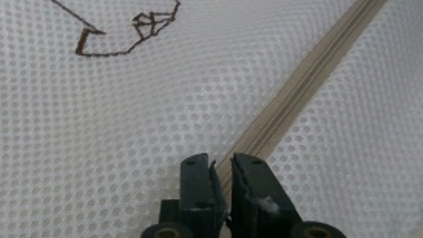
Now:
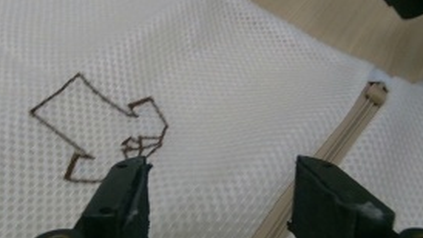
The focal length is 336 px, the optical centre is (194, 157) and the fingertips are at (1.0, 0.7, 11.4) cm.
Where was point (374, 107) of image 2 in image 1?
out of view
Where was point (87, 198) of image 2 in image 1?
[102, 71]
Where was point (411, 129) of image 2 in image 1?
out of view
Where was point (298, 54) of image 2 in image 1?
out of view
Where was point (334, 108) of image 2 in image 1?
out of view
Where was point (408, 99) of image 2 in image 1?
out of view
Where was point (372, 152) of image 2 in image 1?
[390, 30]
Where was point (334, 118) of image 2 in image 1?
out of view
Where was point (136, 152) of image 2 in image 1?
[149, 26]
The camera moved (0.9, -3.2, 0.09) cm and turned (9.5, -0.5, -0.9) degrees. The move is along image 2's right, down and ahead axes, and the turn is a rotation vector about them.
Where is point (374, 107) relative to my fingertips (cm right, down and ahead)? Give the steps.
Same point in image 1: out of view, so can't triangulate
Estimated depth ≈ 20.2 cm
Right of the camera = (x - centre x) · depth / focal length = (374 - 194) · 20.2 / 336 = 10.8 cm
Down from the camera = (y - centre y) · depth / focal length = (107 - 157) · 20.2 / 336 = -3.0 cm
From the fingertips = (right, down, depth) - fingertips = (10.8, -3.0, 20.2) - (1.0, 0.7, 11.4) = (9.8, -3.7, 8.8) cm
If I closed now, would that point be between the fingertips? no
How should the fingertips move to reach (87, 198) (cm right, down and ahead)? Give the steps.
Same point in image 1: (102, 71)
Lens distortion: small
Without the rotation = (102, 71) rotated by (-9.5, 0.5, 0.9) degrees = (109, 127)
Shift in y = 127 - 198 = -71 px
Pixels from centre = 127 - 157 = -30 px
Depth = (focal length · move down - pixels from centre · move ahead) / shift = (336 · (-3.2) - (-30) · 0.09) / (-71) = (-1075.2 - (-2.7)) / (-71) = -1072.5 / (-71) = 15.1 cm
Right of the camera = (x - centre x) · depth / focal length = (87 - 194) · 15.1 / 336 = -4.8 cm
Down from the camera = (y - centre y) · depth / focal length = (198 - 157) · 15.1 / 336 = 1.8 cm
From the fingertips = (right, down, depth) - fingertips = (-4.8, 1.8, 15.1) - (1.0, 0.7, 11.4) = (-5.8, 1.1, 3.7) cm
If I closed now, would that point be between the fingertips? no
